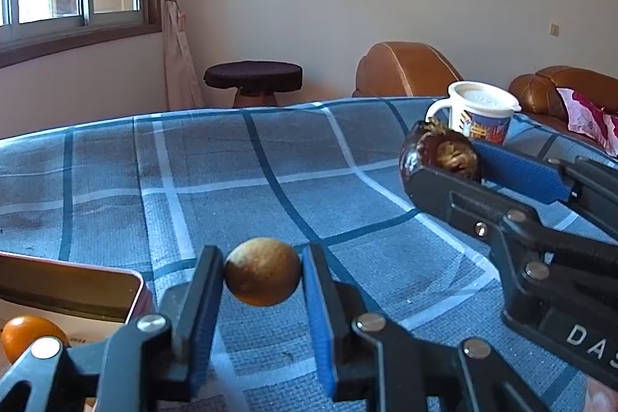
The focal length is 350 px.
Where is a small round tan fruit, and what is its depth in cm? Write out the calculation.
Position in the image: (263, 267)
Endpoints: (262, 237), (262, 306)
Size in the image = 306 − 237 = 69 px
Actual size ≈ 2.4 cm
Distance from the camera = focal length × actual size ÷ size in the image = 350 × 2.4 ÷ 69 = 12.2 cm
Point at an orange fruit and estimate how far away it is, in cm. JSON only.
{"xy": [22, 330], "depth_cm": 14.7}
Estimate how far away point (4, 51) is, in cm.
99.9
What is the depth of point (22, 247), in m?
0.258
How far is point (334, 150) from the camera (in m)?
0.412
